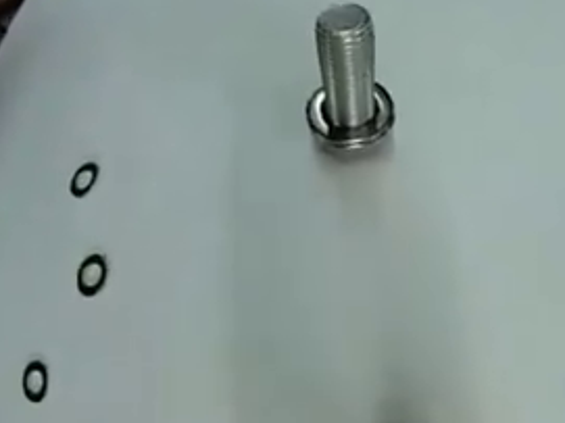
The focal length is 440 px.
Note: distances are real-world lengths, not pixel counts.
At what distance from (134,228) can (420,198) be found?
0.408ft

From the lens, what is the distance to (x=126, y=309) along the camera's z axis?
0.18 metres

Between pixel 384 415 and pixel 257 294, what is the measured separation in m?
0.07

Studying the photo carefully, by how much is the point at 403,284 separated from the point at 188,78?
0.518 feet

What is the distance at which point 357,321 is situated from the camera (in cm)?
15.4

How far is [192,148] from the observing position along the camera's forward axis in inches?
8.13

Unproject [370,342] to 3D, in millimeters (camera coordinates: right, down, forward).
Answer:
(31, 47, 150)

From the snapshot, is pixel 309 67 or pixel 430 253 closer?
pixel 430 253

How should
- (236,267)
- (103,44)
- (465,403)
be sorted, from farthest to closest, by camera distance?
(103,44) → (236,267) → (465,403)

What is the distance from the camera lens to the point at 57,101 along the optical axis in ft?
0.84

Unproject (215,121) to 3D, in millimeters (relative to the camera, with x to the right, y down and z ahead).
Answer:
(-33, -44, 211)

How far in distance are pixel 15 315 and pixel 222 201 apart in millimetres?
123

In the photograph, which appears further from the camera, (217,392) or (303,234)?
(303,234)

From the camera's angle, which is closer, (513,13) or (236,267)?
(236,267)

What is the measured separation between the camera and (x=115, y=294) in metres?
0.18

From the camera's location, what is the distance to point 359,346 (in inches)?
5.91

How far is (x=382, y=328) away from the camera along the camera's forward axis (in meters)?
0.15

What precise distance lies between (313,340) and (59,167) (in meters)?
0.17

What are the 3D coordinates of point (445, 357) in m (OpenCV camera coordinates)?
(0.057, 0.051, 0.142)

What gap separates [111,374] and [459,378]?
5.46 inches

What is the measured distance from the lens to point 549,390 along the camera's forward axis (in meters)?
0.13

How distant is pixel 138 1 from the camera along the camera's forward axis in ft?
0.94

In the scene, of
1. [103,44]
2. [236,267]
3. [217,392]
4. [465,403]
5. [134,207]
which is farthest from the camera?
[103,44]
